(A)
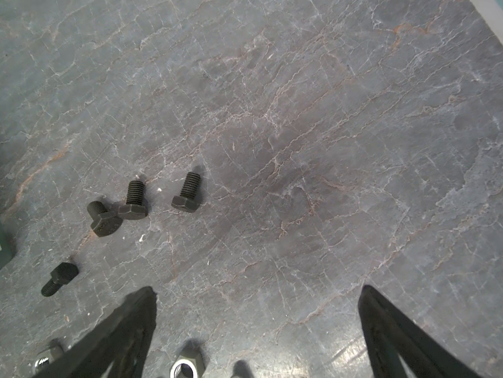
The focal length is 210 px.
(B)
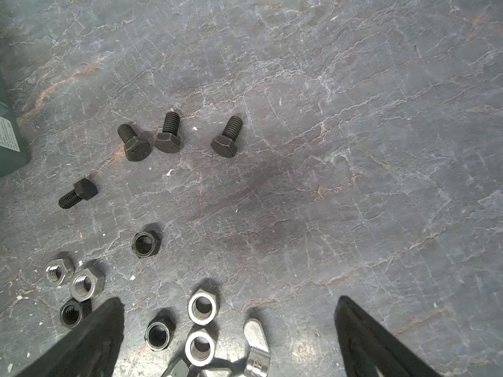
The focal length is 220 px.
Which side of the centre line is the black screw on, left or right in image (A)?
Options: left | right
left

